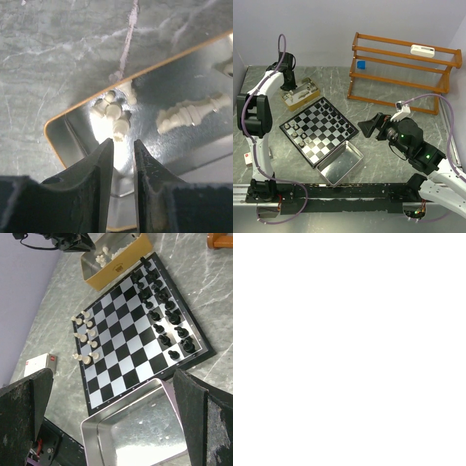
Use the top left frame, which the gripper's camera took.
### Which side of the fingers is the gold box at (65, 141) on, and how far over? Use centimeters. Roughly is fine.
left: 5 cm

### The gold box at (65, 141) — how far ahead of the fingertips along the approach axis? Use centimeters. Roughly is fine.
approx. 2 cm

